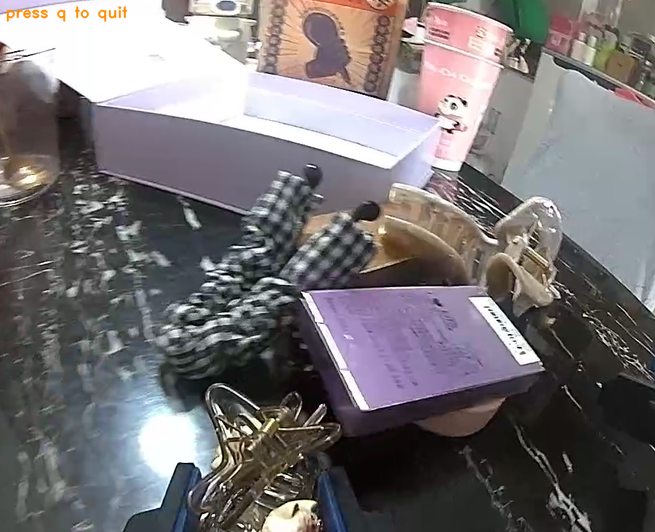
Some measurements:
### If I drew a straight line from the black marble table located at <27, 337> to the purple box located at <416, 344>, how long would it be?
164 mm

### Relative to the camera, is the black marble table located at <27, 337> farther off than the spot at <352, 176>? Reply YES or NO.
NO

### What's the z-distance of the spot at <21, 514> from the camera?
99 mm

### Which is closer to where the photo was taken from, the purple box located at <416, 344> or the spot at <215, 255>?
The purple box located at <416, 344>

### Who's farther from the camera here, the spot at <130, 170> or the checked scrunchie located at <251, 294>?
The spot at <130, 170>

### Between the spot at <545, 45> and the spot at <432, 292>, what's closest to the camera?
The spot at <432, 292>

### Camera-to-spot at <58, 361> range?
156 mm

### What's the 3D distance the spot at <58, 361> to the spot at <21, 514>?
71 mm

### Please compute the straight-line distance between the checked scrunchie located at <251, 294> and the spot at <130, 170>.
202 mm

